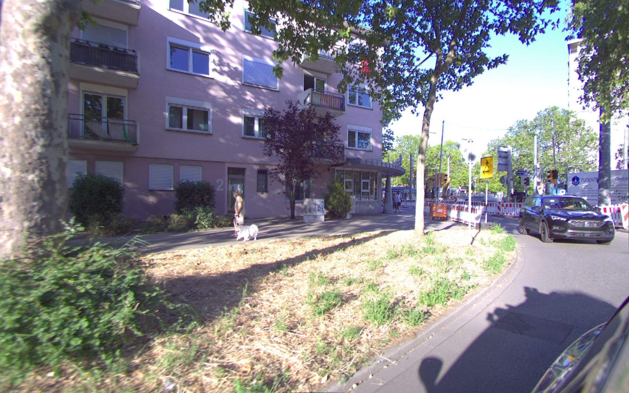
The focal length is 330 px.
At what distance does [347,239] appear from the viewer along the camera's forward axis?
9595 mm

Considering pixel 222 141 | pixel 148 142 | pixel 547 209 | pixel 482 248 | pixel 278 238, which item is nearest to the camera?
pixel 482 248

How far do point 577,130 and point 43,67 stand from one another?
244 ft

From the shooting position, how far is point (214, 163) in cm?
1660

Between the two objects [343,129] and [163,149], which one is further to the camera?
[343,129]

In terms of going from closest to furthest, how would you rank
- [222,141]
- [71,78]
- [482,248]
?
[71,78] → [482,248] → [222,141]

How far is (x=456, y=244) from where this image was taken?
8.73 meters

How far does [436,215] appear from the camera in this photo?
2436 cm

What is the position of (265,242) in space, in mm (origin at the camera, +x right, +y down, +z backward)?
(-1241, 1340, -9051)

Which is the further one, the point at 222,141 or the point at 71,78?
the point at 222,141

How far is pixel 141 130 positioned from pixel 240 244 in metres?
9.34

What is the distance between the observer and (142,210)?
1490 centimetres

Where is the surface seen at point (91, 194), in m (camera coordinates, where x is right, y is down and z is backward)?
(-7.96, 0.05, -11.83)

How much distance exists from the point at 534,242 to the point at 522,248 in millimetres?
1737

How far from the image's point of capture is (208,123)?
16.4 metres

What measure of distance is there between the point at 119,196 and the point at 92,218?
2.12 metres

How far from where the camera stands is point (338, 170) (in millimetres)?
20855

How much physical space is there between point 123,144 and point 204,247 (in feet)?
25.3

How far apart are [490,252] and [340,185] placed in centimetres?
1070

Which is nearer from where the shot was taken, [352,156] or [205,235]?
[205,235]

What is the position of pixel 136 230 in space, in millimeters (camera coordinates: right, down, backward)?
(-6322, 1317, -11853)

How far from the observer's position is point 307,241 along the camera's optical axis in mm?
9185

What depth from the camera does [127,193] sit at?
14591 millimetres
